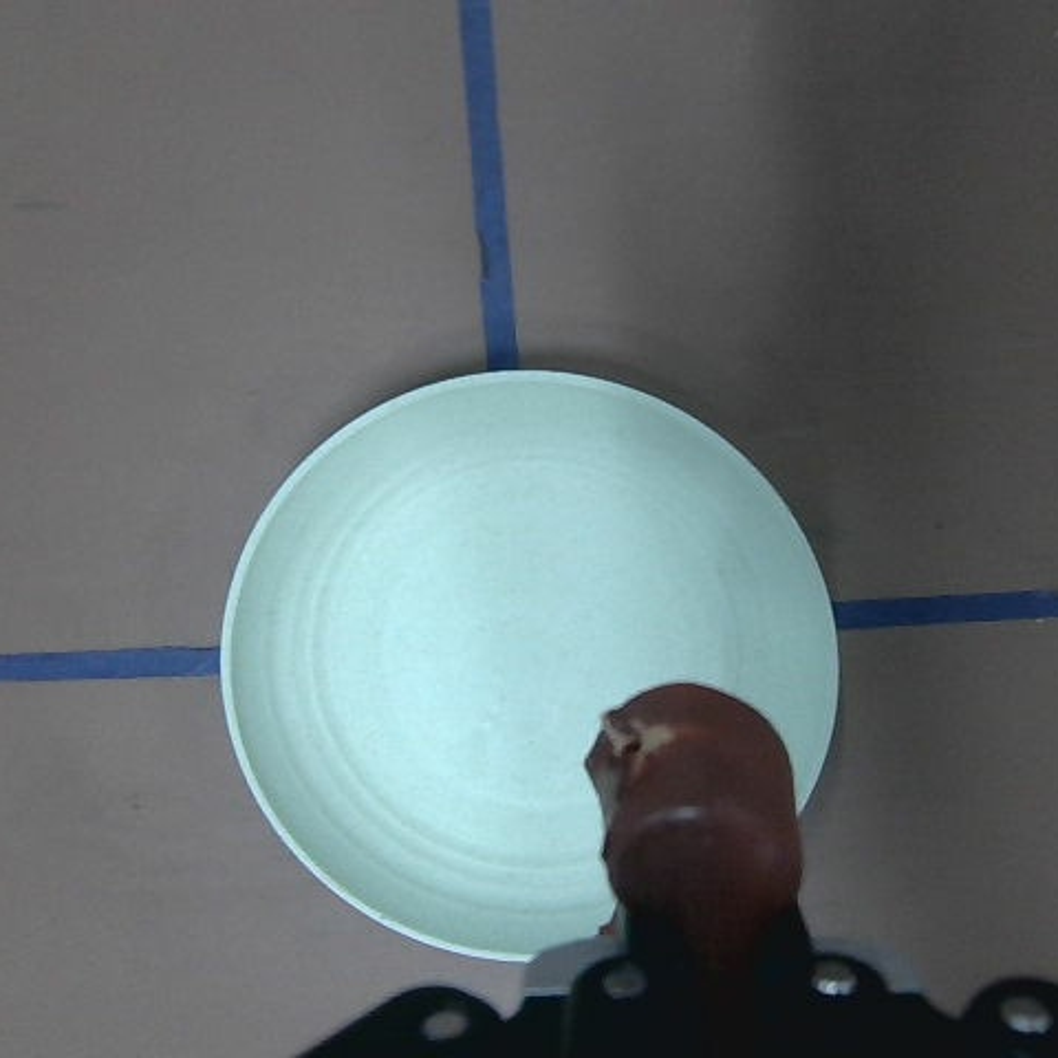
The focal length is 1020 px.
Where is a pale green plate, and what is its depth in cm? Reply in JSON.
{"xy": [512, 552], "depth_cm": 34.4}
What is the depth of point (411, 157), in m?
0.325
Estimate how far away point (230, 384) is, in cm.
33.9
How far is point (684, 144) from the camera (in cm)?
32.2
